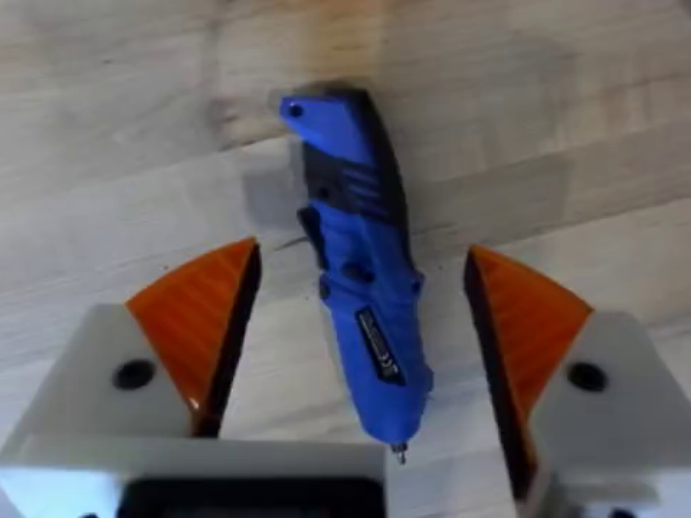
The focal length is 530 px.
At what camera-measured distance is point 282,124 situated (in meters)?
0.286

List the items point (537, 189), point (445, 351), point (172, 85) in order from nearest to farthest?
point (172, 85)
point (537, 189)
point (445, 351)

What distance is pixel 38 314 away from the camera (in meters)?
0.315

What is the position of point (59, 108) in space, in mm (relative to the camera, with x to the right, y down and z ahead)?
(-151, -80, 278)

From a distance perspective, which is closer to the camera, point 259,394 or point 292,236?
point 292,236

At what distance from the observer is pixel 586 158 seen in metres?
0.301

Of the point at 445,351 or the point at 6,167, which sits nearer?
the point at 6,167

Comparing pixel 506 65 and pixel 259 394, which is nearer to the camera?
pixel 506 65

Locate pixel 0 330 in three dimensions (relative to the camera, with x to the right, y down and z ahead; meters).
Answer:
(-0.207, 0.043, 0.317)

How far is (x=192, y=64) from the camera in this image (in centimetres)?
27.4

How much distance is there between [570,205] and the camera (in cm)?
31.0

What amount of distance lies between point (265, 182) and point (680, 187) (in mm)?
243

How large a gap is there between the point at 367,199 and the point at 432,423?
17.6 centimetres

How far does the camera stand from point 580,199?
1.014ft

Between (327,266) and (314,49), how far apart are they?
0.114 m

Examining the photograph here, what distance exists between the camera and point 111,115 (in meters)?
0.281

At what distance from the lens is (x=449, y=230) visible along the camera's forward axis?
1.021 ft

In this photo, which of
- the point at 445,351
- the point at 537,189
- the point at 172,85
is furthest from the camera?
the point at 445,351

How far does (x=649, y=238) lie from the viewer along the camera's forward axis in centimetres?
31.9

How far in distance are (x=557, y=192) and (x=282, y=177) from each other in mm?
160

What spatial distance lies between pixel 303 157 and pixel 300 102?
4.6 cm

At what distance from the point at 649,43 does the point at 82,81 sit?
0.993ft

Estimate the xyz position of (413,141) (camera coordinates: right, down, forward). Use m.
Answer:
(0.038, -0.066, 0.293)
